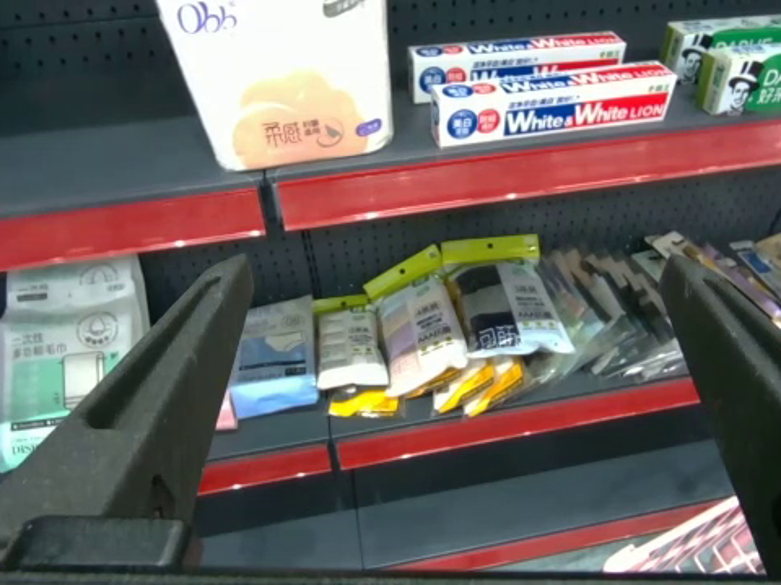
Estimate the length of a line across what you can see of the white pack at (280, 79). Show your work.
True span ~ 15.2 cm
Edges: (188, 86), (387, 73)
Span in pixels = sqrt((387 - 188)**2 + (86 - 73)**2) = 199 px
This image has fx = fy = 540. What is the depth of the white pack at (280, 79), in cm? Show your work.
Distance = focal length * true span / span in pixels = 540 * 15.2 / 199 = 41.2 cm
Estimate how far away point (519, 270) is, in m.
0.816
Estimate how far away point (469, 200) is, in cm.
46.5
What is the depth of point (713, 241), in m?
1.008
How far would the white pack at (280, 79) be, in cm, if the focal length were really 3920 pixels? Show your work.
Distance = focal length * true span / span in pixels = 3920 * 15.2 / 199 = 299.4 cm
